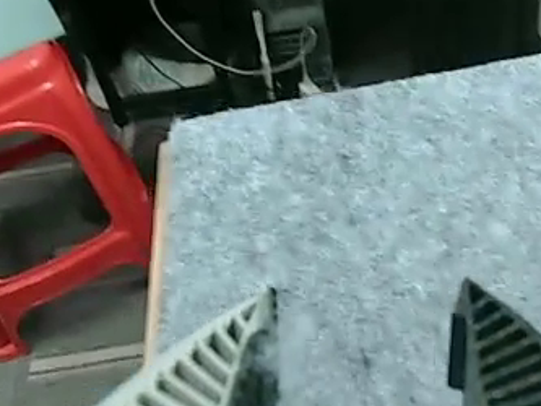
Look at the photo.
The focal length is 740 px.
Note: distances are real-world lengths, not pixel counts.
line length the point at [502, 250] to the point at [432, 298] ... 3.3 cm
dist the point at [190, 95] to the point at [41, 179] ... 28.8 cm
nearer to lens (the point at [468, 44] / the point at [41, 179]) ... the point at [468, 44]
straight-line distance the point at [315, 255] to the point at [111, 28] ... 107.7 cm
